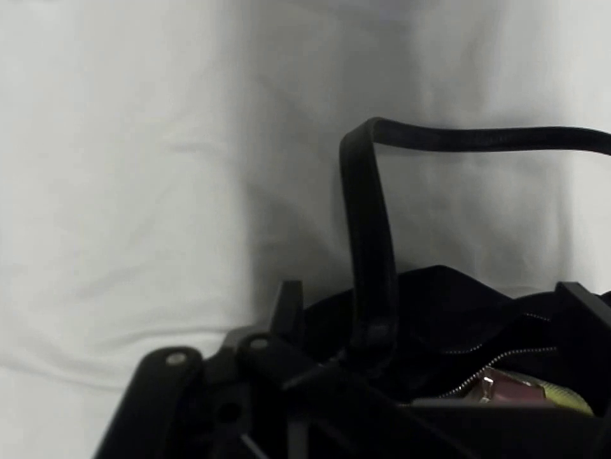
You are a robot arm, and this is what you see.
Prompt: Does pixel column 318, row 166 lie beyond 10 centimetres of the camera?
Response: yes

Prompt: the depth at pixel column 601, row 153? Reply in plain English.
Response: I'd estimate 32.4 centimetres.

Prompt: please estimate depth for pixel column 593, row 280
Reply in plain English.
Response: About 33.8 centimetres from the camera.

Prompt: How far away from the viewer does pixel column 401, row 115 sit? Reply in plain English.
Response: Roughly 31.8 centimetres.

